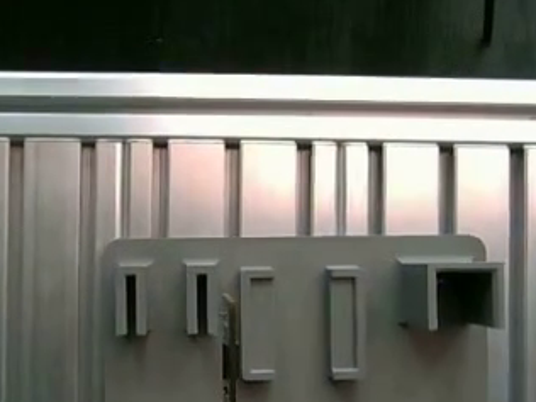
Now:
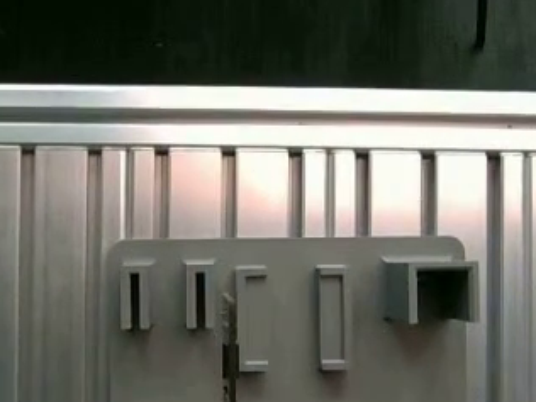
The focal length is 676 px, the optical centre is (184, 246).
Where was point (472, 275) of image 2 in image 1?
[497, 277]
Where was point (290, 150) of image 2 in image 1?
[299, 142]
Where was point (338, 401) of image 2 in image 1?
out of view
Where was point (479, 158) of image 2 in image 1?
[501, 151]
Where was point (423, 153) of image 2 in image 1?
[441, 146]
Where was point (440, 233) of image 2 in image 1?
[459, 232]
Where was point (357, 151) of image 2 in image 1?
[369, 144]
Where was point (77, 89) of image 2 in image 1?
[69, 76]
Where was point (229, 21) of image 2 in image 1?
[231, 16]
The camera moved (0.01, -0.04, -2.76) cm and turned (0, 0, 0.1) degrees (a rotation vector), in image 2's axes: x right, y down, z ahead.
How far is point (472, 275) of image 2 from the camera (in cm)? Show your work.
In image 1: (497, 277)
Lens distortion: small
Corrected for the turn = (497, 277) rotated by (0, 0, -0.1) degrees = (497, 276)
Parallax in x = 497 - 472 = 25 px
Pixels from centre = 497 - 184 = 313 px
Depth = (focal length * move right - pixels from centre * move ahead) / parallax = (676 * 0.01 - 313 * (-2.76)) / 25 = (6.76 - (-863.88)) / 25 = 870.64 / 25 = 34.8 cm
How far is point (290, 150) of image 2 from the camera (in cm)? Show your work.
In image 1: (299, 142)
Lens distortion: small
Corrected for the turn = (299, 142) rotated by (0, 0, -0.1) degrees = (299, 142)
Parallax in x = 299 - 290 = 9 px, too small to triangulate
Estimated depth ≈ 40.0 cm
